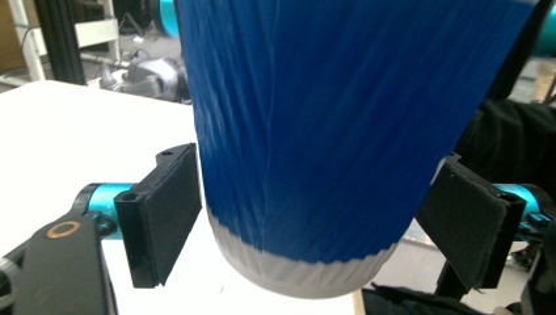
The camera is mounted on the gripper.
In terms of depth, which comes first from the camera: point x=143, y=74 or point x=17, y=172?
point x=17, y=172
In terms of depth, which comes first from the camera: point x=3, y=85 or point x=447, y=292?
point x=447, y=292
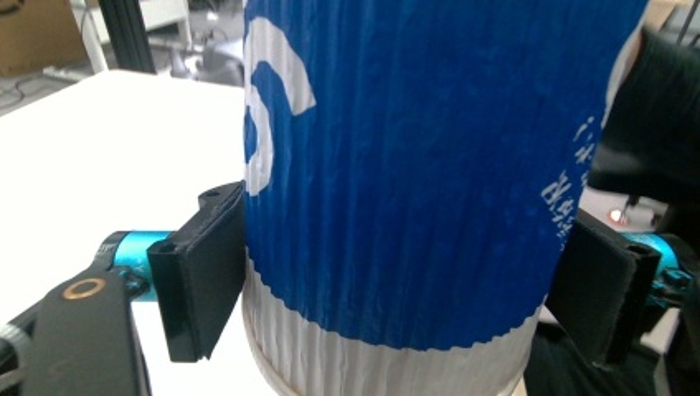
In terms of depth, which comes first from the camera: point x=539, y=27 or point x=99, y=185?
point x=539, y=27
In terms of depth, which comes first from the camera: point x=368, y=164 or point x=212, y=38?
point x=368, y=164
